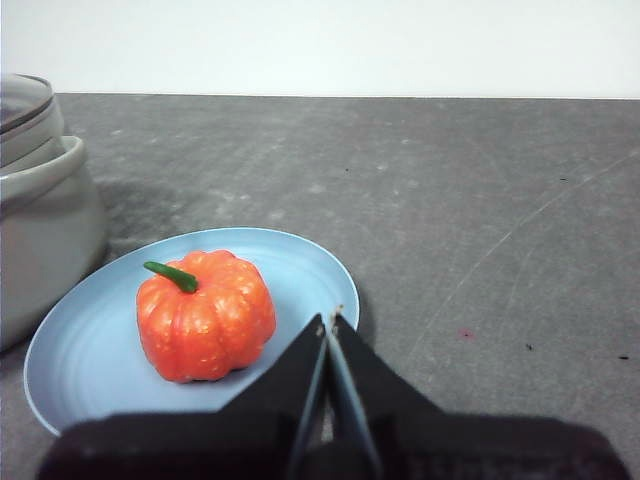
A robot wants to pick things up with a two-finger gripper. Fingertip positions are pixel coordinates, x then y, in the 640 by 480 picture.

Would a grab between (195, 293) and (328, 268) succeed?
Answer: No

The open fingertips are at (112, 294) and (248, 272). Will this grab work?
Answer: No

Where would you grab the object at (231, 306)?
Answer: [[124, 335], [269, 269]]

